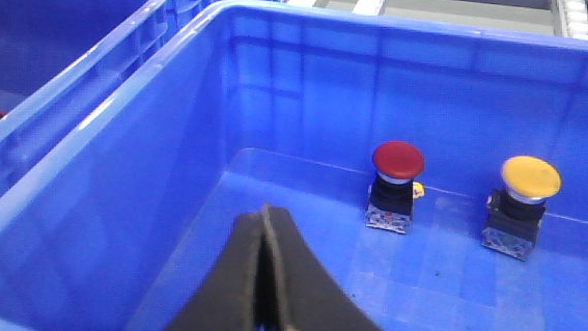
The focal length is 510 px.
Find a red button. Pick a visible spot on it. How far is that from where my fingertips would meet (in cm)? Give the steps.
Where the fingertips would meet: pixel (263, 248), depth ≈ 11.7 cm
Red button: pixel (397, 160), depth ≈ 37.3 cm
Ahead = object depth - fingertip depth = 37.3 - 11.7 = 25.6 cm
Right of the fingertips ≈ 10.0 cm
Down from the fingertips ≈ 0.5 cm
Total distance = √(ahead² + right² + down²) = √(25.6² + 10.0² + 0.5²) = 27.5 cm
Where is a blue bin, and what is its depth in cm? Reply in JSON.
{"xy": [269, 103], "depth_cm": 45.4}
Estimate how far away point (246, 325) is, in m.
0.072
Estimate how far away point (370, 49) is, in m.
0.386
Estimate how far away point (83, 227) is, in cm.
28.4
